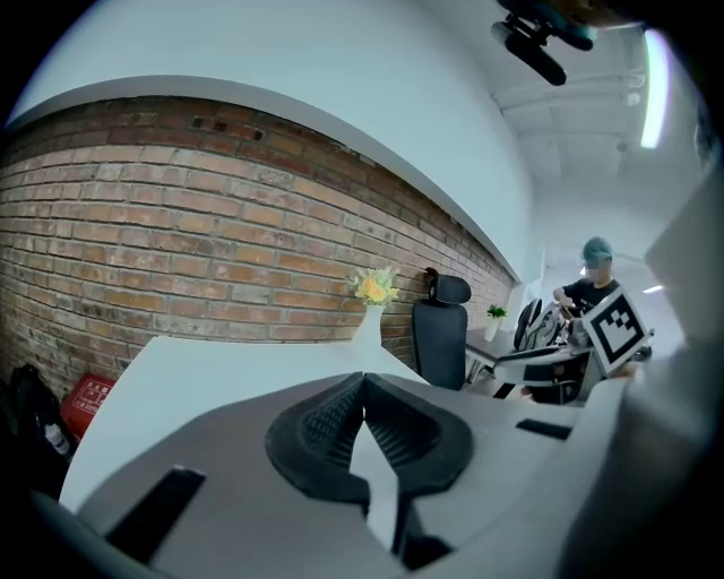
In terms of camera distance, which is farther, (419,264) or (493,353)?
(493,353)

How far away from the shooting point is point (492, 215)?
0.894 meters

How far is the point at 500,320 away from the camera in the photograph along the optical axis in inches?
41.87

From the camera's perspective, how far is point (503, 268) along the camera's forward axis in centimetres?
161.4

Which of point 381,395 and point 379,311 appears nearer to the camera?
point 381,395

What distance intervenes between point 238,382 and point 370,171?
0.761m

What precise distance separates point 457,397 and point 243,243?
540 millimetres

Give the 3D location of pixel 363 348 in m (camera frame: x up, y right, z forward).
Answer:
(-0.192, 0.008, 0.524)

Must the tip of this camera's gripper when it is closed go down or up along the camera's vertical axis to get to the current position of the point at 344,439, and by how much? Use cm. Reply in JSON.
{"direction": "down", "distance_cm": 3.5}

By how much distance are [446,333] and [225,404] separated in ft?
2.815

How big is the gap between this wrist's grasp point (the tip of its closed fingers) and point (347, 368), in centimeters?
43.1

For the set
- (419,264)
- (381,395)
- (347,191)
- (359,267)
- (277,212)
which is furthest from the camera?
(419,264)

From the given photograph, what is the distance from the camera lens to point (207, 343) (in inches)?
15.47

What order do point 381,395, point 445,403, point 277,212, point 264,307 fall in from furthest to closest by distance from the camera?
point 264,307 > point 277,212 > point 381,395 > point 445,403

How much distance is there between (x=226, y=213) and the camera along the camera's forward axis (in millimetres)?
371

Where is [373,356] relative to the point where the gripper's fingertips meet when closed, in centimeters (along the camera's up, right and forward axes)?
(-17.4, 3.4, 43.3)

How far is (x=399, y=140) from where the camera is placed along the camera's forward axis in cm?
43.6

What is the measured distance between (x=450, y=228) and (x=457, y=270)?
28.6 cm

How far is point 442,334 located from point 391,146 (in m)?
0.784

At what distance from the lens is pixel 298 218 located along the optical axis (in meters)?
0.478

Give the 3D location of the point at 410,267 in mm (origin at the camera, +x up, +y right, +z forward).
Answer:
(98, 227, 772)

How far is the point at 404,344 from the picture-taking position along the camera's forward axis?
88.3 centimetres

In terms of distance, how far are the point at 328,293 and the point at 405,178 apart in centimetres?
52.1

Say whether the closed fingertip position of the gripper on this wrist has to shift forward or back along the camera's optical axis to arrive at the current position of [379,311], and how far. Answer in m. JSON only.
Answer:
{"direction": "forward", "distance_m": 0.419}

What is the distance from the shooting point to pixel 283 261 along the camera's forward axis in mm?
485

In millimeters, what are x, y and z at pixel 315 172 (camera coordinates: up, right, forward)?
(364, -144, 465)

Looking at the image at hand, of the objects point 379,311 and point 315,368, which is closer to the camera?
point 315,368
